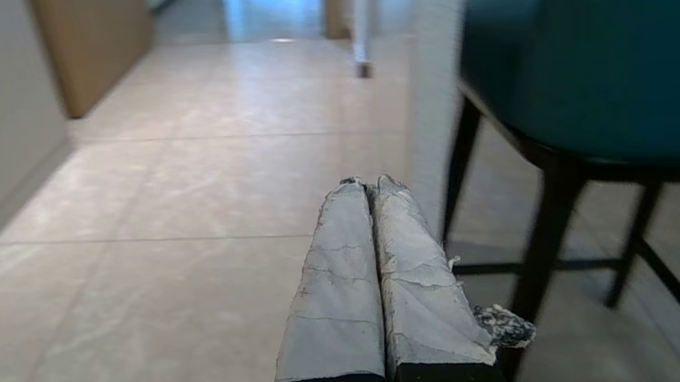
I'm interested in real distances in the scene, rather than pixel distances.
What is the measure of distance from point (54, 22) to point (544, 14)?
1889 mm

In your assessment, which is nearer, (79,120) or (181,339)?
(181,339)

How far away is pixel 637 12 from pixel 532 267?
0.970 feet

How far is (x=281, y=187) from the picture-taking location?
155.5 centimetres

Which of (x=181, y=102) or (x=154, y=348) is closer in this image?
(x=154, y=348)

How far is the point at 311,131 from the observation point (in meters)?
1.882

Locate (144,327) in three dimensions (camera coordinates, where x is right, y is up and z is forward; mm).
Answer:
(-413, -289, 1064)

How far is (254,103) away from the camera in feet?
7.017

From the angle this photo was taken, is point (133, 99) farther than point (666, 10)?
Yes

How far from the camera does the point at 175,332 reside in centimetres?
105.0

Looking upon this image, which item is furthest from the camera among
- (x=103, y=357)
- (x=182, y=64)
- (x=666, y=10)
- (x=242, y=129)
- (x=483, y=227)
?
(x=182, y=64)

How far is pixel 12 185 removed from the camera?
4.693ft

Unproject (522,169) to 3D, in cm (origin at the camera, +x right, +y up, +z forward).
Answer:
(55.6, 6.5, 162.2)

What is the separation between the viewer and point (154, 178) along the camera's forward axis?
63.79 inches

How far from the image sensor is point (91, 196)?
1528 mm

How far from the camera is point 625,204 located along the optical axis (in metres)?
1.443

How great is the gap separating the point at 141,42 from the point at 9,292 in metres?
1.827

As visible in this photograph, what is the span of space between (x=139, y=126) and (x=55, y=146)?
0.351 m

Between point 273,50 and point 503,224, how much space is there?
5.772 ft

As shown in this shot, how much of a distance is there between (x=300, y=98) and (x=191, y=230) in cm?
94.9

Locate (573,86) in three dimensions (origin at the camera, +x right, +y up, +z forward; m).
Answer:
(0.199, 0.089, 0.458)

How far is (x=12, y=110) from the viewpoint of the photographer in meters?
1.460

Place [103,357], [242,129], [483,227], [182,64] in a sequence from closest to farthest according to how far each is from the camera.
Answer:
[103,357], [483,227], [242,129], [182,64]
